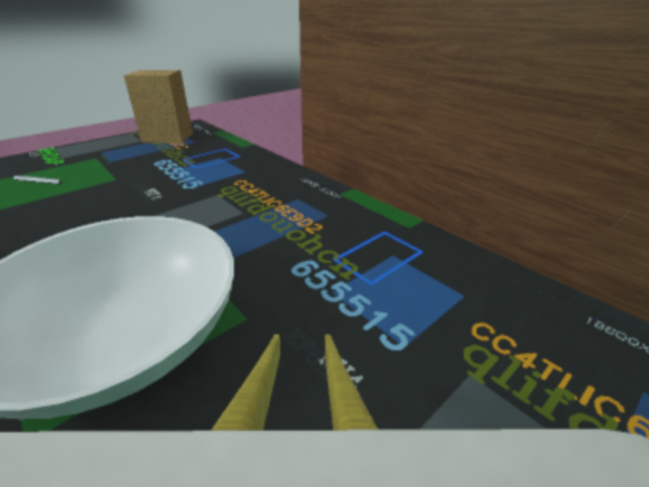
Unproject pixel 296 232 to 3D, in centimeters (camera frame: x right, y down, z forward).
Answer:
(-2.6, -1.0, 32.5)

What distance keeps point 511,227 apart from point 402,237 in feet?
1.001

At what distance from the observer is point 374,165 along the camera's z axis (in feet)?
2.294

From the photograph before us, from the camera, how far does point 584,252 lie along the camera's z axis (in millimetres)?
483

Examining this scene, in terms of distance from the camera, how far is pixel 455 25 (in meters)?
0.491

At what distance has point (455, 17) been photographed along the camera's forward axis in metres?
0.487

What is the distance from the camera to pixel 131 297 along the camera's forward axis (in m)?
0.246

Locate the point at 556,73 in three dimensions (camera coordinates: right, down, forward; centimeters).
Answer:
(27.4, -20.2, 42.9)

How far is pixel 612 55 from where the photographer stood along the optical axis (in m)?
0.387

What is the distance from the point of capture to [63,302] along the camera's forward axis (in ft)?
0.769

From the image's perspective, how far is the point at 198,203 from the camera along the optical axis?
1.216 feet
